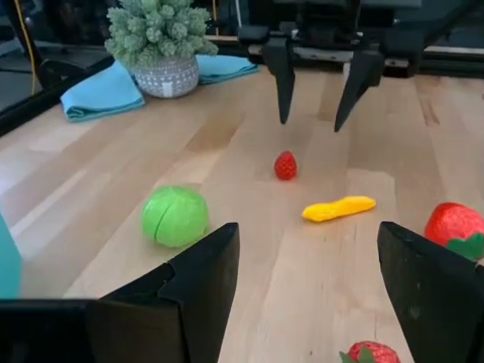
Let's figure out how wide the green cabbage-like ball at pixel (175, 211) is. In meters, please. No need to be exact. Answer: Approximately 0.05 m
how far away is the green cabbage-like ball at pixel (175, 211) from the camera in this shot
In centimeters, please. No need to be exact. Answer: Approximately 24 cm
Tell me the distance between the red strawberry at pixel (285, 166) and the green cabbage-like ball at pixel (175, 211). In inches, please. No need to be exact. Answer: Approximately 5 in
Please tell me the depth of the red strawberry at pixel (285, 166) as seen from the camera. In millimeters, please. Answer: Approximately 323 mm
